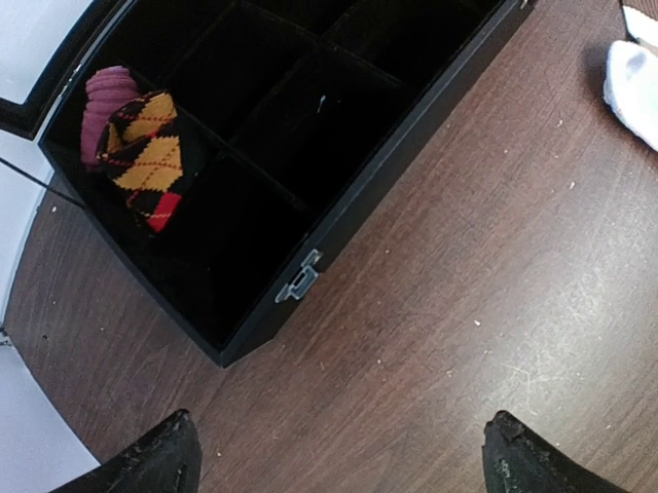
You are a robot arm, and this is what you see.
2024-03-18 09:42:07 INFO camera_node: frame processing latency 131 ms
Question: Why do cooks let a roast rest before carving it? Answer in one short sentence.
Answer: Resting helps the meat keep its juices when it is cut.

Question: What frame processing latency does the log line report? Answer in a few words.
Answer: 131 ms

Question: Let me know the depth of point <362, 349>. (Unit: centimetres) Answer in JSON.
Answer: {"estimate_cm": 23.1}

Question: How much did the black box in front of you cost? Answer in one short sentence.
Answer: I can't tell the box's price from a photo.

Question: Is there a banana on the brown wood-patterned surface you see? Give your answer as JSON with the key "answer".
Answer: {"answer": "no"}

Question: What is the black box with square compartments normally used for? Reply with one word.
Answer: Storage

